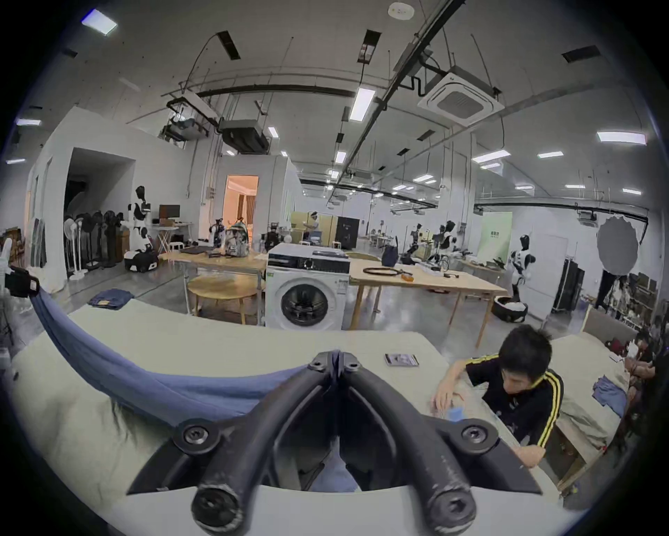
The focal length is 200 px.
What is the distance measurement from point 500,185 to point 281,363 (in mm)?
9768

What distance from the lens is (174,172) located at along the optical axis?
402.3cm

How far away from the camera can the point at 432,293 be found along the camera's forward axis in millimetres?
3864

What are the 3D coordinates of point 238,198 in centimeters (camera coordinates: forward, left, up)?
(621.4, 339.3, 245.0)

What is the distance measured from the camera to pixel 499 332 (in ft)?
7.216

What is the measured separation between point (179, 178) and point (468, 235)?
9332 millimetres

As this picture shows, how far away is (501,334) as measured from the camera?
212.7cm

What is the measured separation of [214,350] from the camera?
25.85 inches

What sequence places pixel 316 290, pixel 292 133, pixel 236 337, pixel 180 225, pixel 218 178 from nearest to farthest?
1. pixel 236 337
2. pixel 316 290
3. pixel 180 225
4. pixel 218 178
5. pixel 292 133

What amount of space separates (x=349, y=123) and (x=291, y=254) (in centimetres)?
741.3

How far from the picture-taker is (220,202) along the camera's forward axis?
18.167 feet

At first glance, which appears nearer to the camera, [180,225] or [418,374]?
[418,374]

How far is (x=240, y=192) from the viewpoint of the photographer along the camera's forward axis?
620.5 centimetres

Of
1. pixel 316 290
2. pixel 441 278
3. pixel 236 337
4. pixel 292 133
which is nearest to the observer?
pixel 236 337

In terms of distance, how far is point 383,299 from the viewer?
3.325 metres

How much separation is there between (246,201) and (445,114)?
20.812 ft

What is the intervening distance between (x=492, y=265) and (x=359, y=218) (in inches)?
216.30

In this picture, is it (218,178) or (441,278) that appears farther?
(218,178)

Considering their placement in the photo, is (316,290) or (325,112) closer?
(316,290)

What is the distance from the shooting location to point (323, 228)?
7.662 meters

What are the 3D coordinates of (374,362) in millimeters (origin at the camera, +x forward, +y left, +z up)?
(740, -163, -385)

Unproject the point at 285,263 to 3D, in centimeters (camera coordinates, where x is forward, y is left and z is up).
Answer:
(133.1, 33.3, 2.8)

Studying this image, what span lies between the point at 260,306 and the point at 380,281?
1064 millimetres
